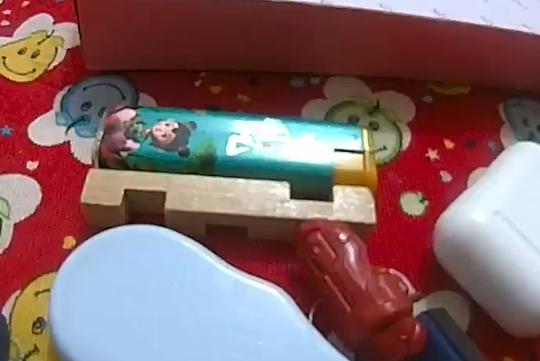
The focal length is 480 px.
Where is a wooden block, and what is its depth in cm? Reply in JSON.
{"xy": [225, 200], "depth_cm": 12.1}
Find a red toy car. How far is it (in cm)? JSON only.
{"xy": [363, 294], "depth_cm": 10.1}
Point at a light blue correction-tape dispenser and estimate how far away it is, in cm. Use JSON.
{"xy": [202, 336], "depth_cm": 9.6}
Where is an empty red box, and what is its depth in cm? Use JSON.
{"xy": [225, 22], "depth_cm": 14.3}
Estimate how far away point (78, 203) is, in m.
0.13
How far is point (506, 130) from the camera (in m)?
0.15
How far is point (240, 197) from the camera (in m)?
0.12
